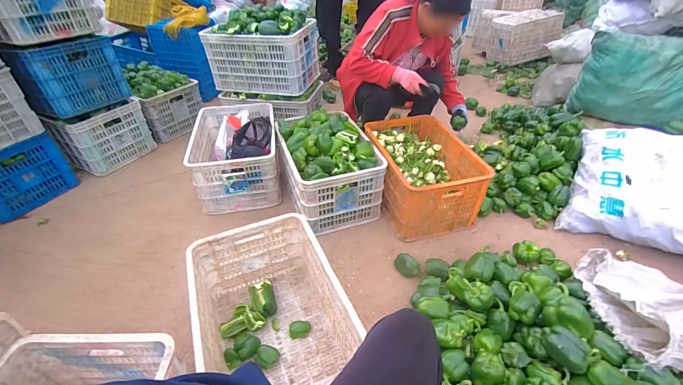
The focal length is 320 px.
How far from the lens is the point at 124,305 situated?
1015 mm

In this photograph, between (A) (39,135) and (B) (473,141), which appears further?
(B) (473,141)

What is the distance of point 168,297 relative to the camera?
1052 millimetres

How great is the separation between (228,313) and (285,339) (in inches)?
8.12

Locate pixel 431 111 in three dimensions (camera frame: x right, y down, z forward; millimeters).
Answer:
(435, -391, 1550)

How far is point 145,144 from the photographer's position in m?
1.57

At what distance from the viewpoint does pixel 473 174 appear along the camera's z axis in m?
1.25

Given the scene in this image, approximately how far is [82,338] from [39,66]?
3.216 ft

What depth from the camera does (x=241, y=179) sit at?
1.26m

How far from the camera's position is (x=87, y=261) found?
3.649 ft

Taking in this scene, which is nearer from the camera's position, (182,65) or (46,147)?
(46,147)

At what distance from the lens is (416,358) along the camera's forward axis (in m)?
0.53

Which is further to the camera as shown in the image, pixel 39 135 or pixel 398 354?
pixel 39 135

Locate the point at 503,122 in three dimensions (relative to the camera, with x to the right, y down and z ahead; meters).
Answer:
(0.912, -0.393, 1.801)

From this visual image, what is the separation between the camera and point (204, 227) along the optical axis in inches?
51.39

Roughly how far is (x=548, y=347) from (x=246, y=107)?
1.42 m

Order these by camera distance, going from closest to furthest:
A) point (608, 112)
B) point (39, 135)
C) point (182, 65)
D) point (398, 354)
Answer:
point (398, 354), point (39, 135), point (608, 112), point (182, 65)

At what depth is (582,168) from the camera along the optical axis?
1.29 meters

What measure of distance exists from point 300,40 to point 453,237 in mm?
1063

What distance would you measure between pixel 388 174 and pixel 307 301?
0.56m

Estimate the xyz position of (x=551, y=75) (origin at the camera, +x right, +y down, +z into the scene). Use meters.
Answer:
(1.274, -0.705, 1.940)

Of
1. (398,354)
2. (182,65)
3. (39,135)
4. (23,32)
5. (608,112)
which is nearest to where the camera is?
(398,354)

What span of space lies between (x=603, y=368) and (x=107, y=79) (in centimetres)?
186.3
